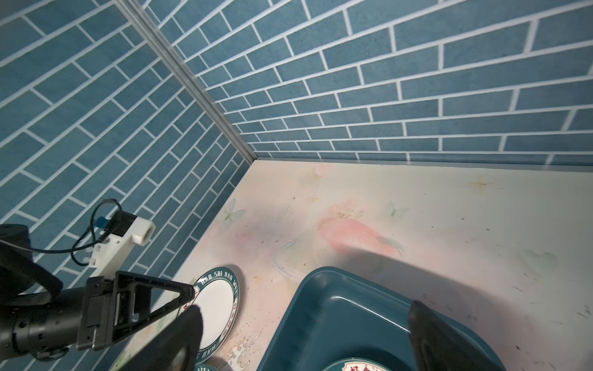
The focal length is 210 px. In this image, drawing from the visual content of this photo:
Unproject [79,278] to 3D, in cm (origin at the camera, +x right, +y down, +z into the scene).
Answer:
(-52.8, 18.6, 49.3)

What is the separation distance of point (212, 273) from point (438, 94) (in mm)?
594

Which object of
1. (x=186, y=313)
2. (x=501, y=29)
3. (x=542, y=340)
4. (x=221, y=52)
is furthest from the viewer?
(x=221, y=52)

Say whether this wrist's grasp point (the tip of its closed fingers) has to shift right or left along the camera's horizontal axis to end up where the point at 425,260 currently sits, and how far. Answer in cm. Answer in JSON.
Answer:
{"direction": "right", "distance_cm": 20.3}

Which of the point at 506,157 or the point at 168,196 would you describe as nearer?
the point at 506,157

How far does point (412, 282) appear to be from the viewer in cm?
33.2

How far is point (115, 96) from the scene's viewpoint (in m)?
0.51

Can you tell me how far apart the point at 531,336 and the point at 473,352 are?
0.30 m

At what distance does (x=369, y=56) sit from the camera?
0.36m

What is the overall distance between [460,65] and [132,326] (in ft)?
1.67

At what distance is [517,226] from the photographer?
0.31 metres

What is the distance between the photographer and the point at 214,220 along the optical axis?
676 mm

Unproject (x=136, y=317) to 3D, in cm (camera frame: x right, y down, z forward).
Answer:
(-17.0, 11.8, 21.3)

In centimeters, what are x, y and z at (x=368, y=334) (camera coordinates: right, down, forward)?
(10.0, 19.7, 31.4)

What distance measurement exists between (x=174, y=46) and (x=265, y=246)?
55.6cm

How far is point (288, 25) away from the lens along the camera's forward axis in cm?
38.1

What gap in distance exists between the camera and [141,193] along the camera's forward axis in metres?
0.57

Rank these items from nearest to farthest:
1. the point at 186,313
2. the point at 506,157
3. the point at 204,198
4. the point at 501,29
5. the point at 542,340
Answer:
the point at 186,313 < the point at 542,340 < the point at 501,29 < the point at 506,157 < the point at 204,198

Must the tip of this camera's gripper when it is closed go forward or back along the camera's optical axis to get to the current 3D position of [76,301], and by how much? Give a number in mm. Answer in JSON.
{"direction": "forward", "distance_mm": 119}

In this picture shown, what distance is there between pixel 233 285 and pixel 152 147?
420mm

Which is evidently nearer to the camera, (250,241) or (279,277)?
(279,277)

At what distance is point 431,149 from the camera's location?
440 millimetres

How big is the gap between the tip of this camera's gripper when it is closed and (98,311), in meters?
0.23

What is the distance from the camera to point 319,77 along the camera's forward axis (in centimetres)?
43.3

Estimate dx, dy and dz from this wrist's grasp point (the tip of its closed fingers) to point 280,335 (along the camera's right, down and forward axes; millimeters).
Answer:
(-30, 142, 209)

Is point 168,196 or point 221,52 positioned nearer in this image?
point 221,52

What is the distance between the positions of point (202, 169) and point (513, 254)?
76.2 centimetres
